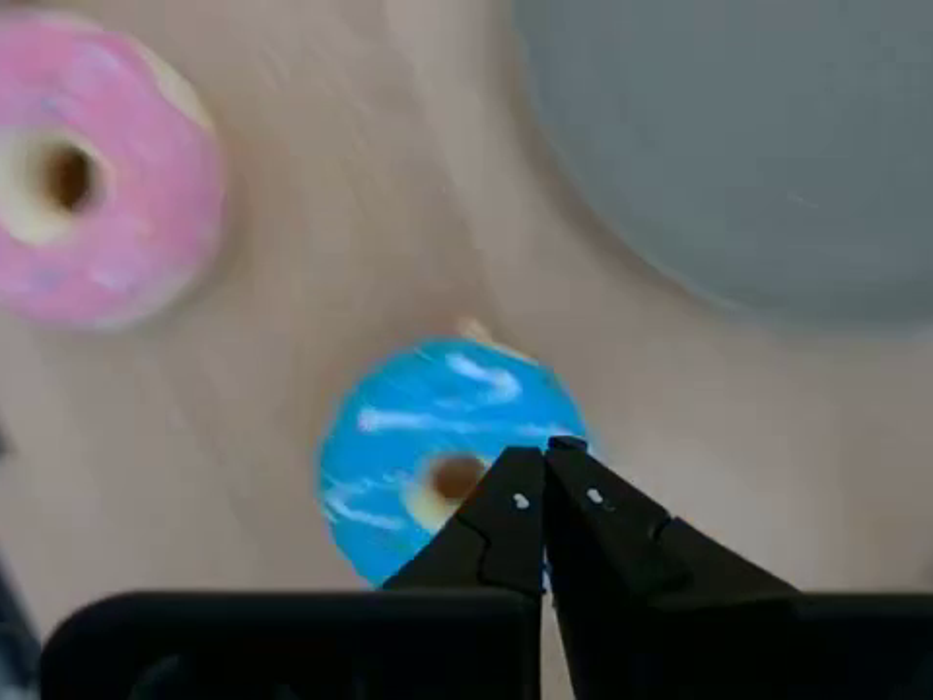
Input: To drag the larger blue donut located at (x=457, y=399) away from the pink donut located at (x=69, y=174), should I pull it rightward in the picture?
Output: yes
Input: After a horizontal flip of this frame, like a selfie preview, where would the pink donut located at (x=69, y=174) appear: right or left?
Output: right
